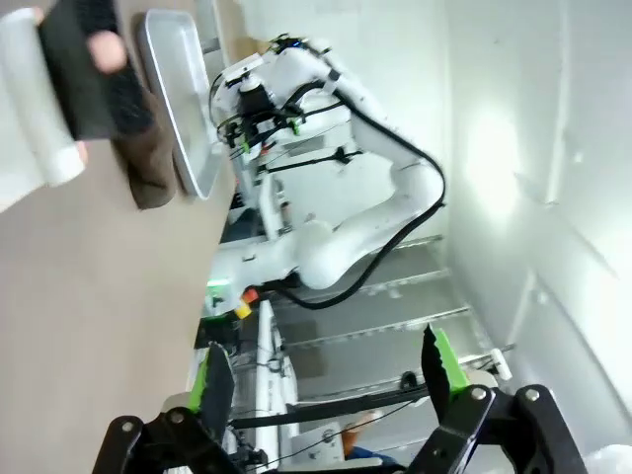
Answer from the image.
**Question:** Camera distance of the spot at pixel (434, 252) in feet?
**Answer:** 15 ft

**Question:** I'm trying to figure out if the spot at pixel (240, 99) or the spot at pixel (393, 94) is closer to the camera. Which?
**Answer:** the spot at pixel (240, 99)

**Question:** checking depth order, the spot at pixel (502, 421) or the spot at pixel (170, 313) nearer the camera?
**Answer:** the spot at pixel (502, 421)

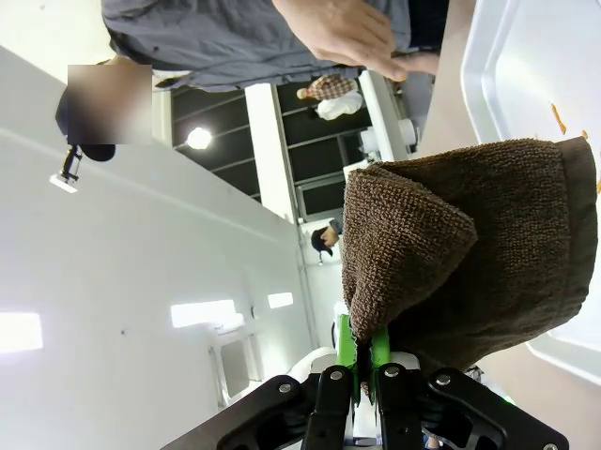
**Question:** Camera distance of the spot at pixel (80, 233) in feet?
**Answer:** 6 ft

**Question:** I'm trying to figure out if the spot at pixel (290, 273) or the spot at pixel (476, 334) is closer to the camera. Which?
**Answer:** the spot at pixel (476, 334)

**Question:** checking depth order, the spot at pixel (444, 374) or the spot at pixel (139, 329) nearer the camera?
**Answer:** the spot at pixel (444, 374)

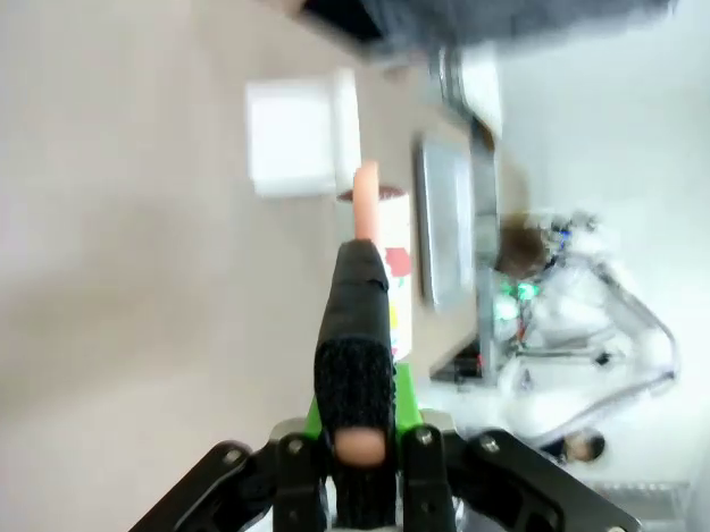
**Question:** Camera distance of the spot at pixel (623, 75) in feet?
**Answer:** 10 ft

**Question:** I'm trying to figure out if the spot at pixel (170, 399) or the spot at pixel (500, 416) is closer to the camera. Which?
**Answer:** the spot at pixel (170, 399)

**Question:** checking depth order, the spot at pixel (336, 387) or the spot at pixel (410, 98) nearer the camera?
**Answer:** the spot at pixel (336, 387)

